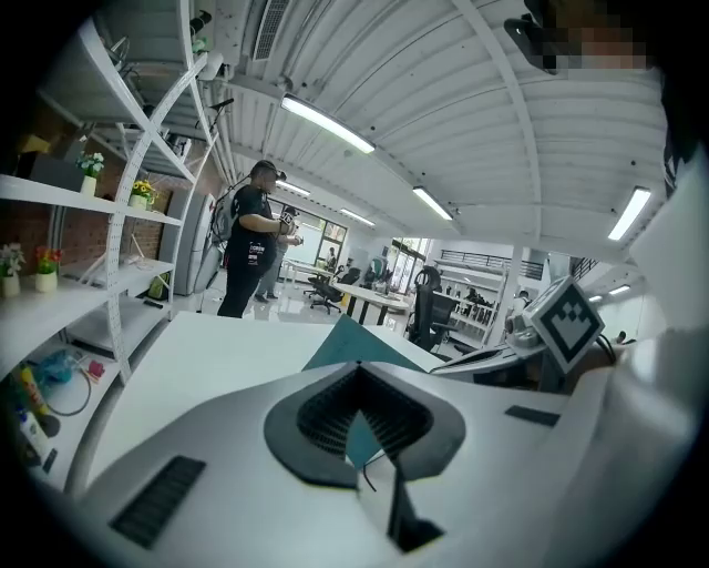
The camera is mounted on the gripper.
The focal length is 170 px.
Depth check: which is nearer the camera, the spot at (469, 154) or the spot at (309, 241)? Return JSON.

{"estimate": "spot at (469, 154)"}

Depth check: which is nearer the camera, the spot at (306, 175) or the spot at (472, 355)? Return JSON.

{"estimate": "spot at (472, 355)"}

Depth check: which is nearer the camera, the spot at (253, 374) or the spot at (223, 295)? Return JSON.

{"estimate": "spot at (253, 374)"}

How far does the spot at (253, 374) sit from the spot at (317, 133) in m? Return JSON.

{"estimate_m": 3.03}

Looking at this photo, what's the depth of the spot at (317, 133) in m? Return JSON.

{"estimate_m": 2.03}

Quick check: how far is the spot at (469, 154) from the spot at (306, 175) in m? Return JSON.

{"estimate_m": 3.18}

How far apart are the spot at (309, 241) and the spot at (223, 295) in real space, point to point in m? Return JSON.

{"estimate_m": 2.76}

